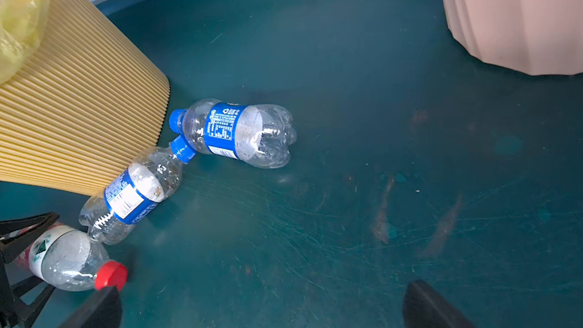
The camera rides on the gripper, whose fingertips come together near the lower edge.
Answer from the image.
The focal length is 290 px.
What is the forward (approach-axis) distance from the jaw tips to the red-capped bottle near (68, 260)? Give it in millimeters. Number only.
187
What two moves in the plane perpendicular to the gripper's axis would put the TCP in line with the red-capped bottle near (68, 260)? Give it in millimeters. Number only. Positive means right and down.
[-215, 196]
